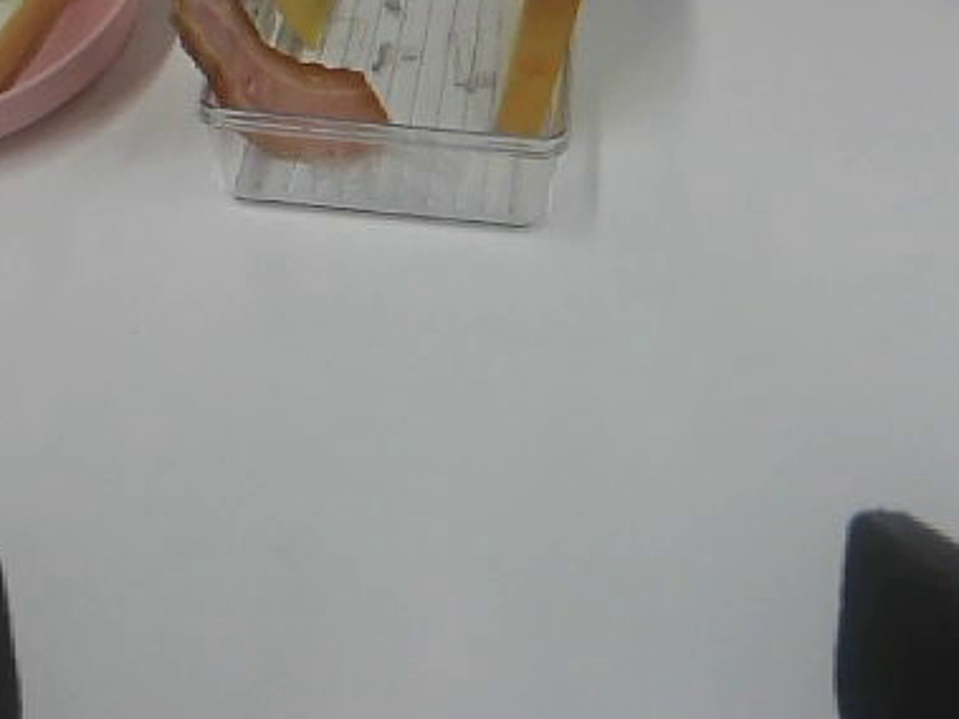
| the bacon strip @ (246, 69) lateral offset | left: 52 mm |
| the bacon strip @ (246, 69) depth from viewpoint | 468 mm |
